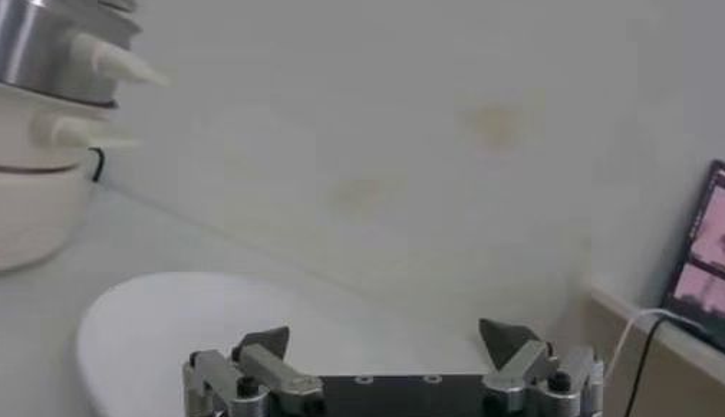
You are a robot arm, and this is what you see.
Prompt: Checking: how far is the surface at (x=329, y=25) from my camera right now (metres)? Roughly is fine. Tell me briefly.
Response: Roughly 0.69 metres from the viewpoint.

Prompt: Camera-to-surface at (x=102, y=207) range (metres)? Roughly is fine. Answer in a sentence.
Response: The depth is 0.61 metres.

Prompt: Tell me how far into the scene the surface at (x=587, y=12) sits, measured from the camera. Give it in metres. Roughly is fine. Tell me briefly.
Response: Roughly 0.70 metres.

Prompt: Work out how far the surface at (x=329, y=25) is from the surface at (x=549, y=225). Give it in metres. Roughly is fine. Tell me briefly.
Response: Looks like 0.45 metres.

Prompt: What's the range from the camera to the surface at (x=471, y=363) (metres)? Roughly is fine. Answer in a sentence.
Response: It's roughly 0.63 metres from the lens.

